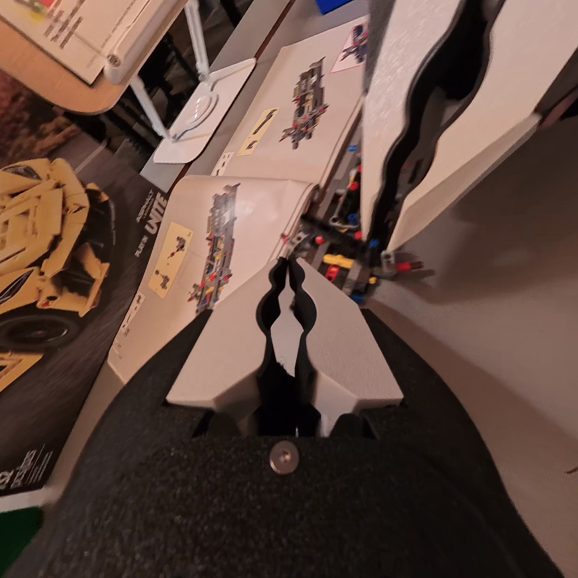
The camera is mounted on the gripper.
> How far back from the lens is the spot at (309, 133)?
0.27 m
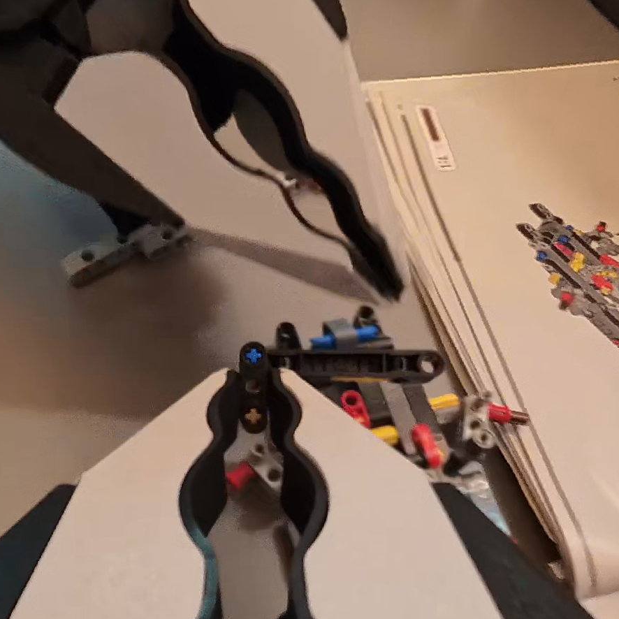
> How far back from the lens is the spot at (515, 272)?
0.26 m
